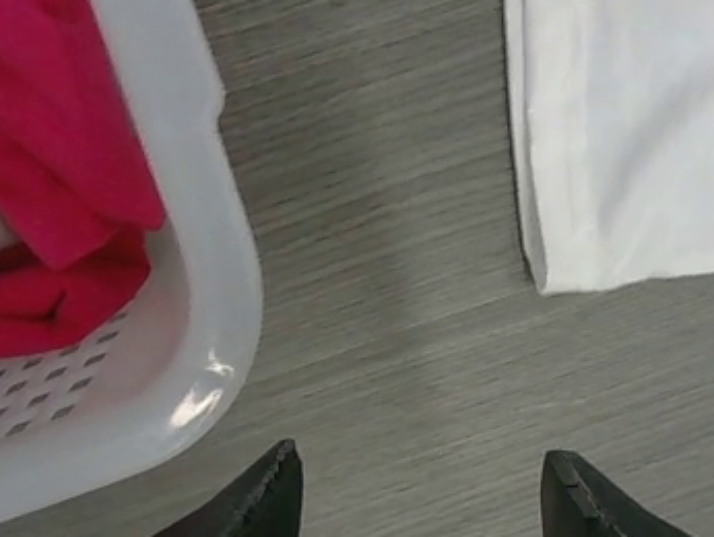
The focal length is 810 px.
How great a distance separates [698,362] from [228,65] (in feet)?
0.596

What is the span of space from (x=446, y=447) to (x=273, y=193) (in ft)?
0.331

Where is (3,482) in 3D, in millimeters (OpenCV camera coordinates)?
(-71, 43, 167)

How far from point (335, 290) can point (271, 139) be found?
0.051 metres

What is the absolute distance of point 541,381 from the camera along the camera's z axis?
267 mm

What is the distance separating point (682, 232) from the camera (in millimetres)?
260

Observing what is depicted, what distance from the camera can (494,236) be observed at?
26.4cm

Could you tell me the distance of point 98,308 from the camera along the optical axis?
224mm

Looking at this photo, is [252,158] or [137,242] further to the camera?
[252,158]

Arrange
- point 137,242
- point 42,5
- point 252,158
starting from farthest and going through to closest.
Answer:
1. point 252,158
2. point 137,242
3. point 42,5

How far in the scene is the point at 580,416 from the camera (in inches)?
10.55

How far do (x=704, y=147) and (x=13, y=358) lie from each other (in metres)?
0.217

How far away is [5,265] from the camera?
0.228 meters

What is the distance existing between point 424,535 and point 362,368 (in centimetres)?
6.3

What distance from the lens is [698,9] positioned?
0.254 metres

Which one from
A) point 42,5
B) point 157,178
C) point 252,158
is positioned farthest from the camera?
point 252,158

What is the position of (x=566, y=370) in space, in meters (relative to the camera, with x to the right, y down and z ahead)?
(0.071, 0.034, 0.267)

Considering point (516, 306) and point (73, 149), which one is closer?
point (73, 149)

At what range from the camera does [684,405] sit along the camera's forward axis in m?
0.267

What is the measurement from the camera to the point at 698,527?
27.0cm

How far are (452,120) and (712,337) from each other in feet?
0.375

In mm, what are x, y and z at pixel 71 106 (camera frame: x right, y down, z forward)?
(-65, -36, 199)
